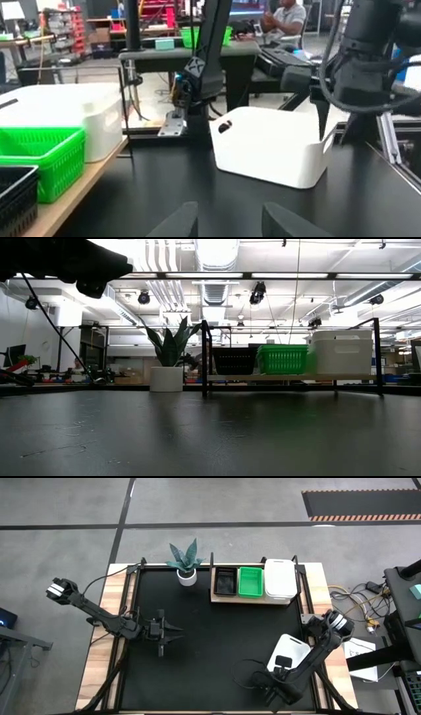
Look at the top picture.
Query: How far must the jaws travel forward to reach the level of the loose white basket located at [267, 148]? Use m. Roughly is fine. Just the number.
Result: 0.38
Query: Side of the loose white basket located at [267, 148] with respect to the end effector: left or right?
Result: right
